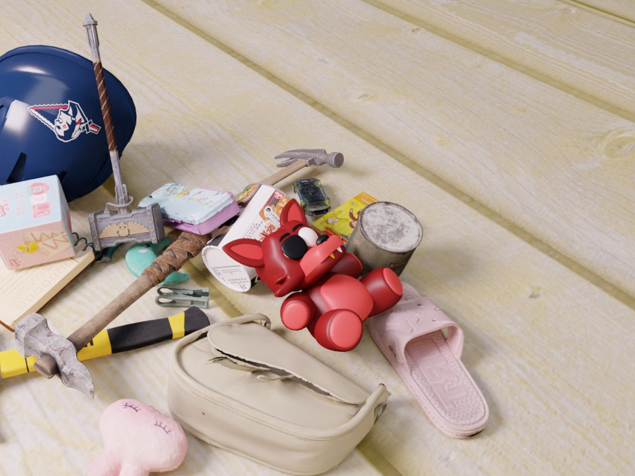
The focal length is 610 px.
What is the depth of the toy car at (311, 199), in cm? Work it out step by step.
Opposite edges: (303, 178), (321, 215)
Real size ≈ 6.8 cm
Apparent size = √((321 - 303)² + (215 - 178)²) = 41 px
Distance from the camera = focal length × real size / apparent size = 610 × 6.8 / 41 = 101.2 cm
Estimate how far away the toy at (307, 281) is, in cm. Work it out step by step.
Opposite edges: (222, 246), (357, 344)
Real size ≈ 21.4 cm
Apparent size = √((357 - 222)² + (344 - 246)²) = 167 px
Distance from the camera = focal length × real size / apparent size = 610 × 21.4 / 167 = 78.2 cm
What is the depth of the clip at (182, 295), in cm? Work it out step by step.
Opposite edges: (156, 296), (209, 298)
Real size ≈ 7.3 cm
Apparent size = √((209 - 156)² + (298 - 296)²) = 53 px
Distance from the camera = focal length × real size / apparent size = 610 × 7.3 / 53 = 84.0 cm
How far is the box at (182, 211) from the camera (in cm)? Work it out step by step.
Opposite edges: (140, 201), (236, 215)
Real size ≈ 14.4 cm
Apparent size = √((236 - 140)² + (215 - 201)²) = 97 px
Distance from the camera = focal length × real size / apparent size = 610 × 14.4 / 97 = 90.6 cm
